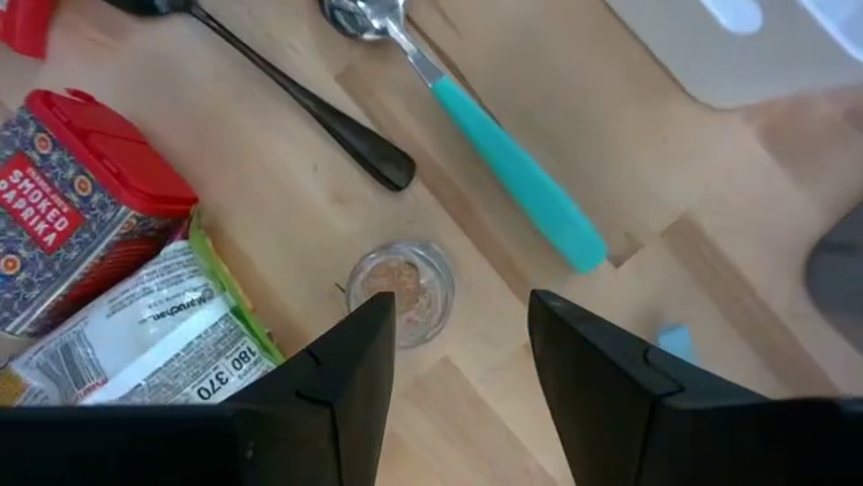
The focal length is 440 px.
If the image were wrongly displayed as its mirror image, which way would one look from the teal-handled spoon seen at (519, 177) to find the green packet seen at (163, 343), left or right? right
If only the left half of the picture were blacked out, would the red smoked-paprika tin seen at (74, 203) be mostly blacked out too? yes
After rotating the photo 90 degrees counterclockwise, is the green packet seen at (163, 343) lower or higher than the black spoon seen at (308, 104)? lower
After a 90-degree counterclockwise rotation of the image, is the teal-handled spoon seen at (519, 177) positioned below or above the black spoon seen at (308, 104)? above
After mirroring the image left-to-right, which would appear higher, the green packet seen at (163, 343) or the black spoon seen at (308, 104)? the black spoon
